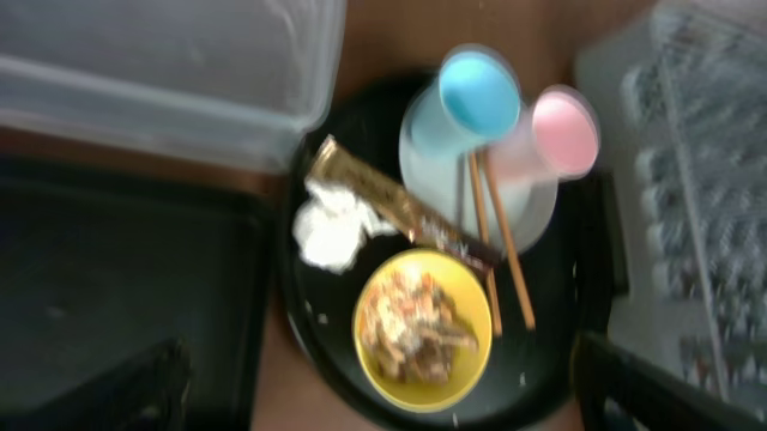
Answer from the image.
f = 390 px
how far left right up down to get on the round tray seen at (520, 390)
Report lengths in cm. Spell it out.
Thirteen centimetres to the right, then twenty-five centimetres down
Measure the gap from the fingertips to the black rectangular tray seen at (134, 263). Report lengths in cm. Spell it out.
Twenty-seven centimetres
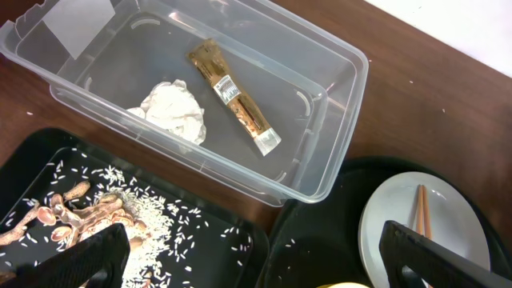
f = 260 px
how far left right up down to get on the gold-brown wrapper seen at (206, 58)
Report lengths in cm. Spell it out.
Six centimetres to the left, then two centimetres up
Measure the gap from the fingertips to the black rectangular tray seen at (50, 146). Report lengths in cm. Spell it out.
Twenty-nine centimetres
